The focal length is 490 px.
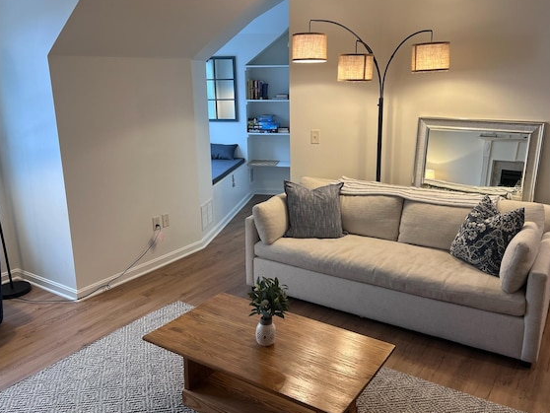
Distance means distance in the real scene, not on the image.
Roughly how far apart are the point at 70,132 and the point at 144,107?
0.67m

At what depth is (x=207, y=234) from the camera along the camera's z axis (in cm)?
476

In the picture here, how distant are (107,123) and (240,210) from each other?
2584mm

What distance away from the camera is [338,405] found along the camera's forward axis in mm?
1780

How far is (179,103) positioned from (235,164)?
1.78 m

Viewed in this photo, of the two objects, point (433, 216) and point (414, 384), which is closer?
point (414, 384)

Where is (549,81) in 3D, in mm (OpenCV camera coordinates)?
(1819, -829, 3198)

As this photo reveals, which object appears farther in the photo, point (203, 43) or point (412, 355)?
point (203, 43)

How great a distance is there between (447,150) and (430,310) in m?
1.37

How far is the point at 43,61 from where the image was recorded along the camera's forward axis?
3.11m

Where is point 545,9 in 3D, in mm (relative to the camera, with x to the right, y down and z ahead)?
(1757, -1280, 3134)

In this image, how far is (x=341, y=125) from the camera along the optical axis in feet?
13.0

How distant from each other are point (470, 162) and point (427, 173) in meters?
0.34

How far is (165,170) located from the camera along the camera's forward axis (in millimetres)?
4042

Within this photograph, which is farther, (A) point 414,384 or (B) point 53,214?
(B) point 53,214

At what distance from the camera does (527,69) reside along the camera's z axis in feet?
10.7

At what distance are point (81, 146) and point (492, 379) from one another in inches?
115

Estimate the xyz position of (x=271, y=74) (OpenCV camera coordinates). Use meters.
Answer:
(-0.04, -1.65, 6.06)

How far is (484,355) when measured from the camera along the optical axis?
2770 millimetres

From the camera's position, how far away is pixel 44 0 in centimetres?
300

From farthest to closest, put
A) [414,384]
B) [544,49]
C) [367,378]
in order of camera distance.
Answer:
[544,49], [414,384], [367,378]

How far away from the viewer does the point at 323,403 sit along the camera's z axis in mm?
1795

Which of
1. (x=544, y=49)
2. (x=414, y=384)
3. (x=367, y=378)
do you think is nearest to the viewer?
(x=367, y=378)
